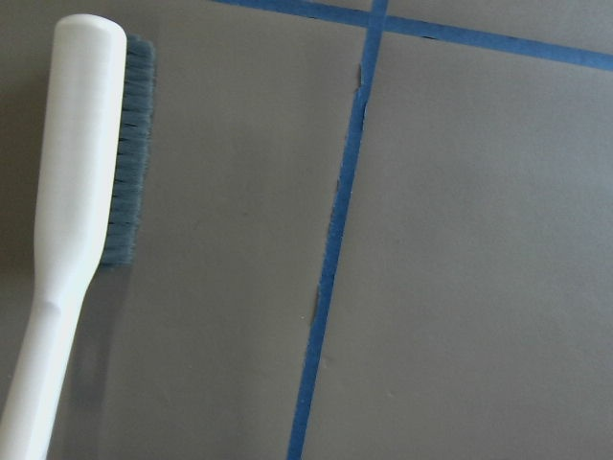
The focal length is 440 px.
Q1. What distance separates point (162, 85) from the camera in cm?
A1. Estimated at 29.2 centimetres.

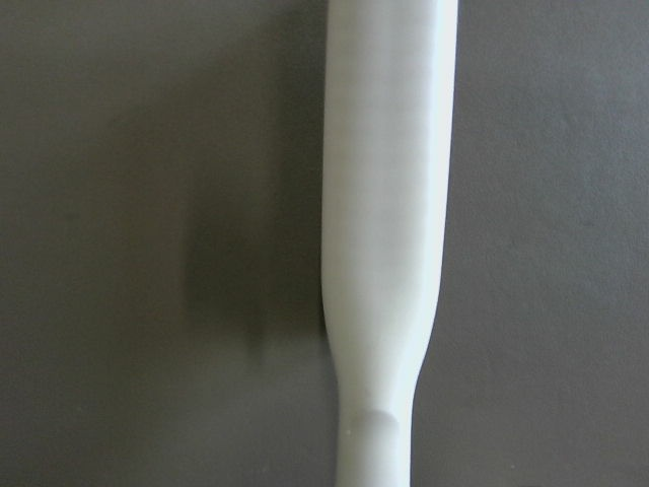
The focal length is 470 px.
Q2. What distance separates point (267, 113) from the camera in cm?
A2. Estimated at 20.1 centimetres.

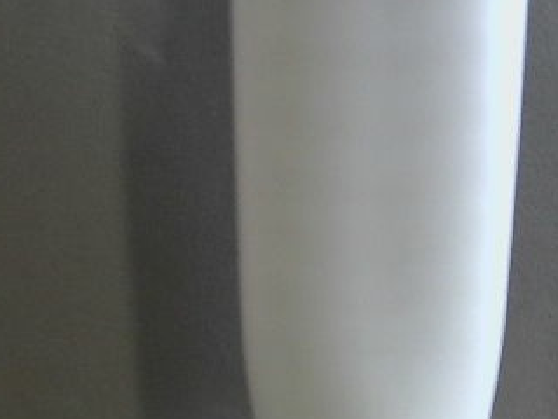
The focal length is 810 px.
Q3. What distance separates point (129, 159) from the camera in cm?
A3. Estimated at 18.6 centimetres.

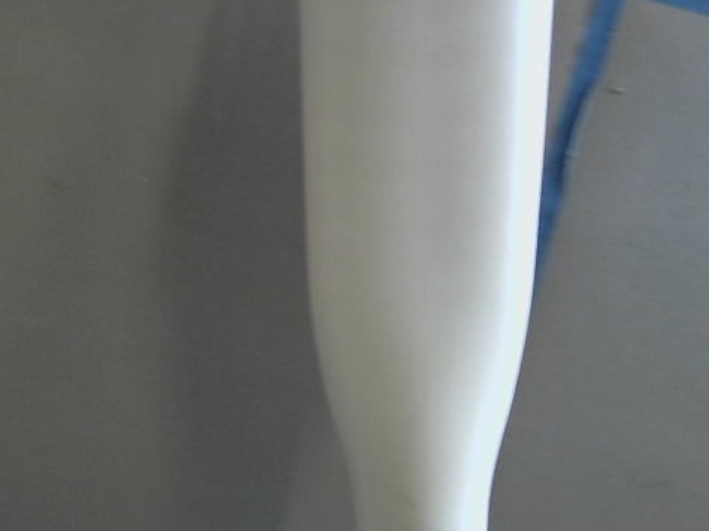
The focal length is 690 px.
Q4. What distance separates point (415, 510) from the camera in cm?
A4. Estimated at 11.9 centimetres.

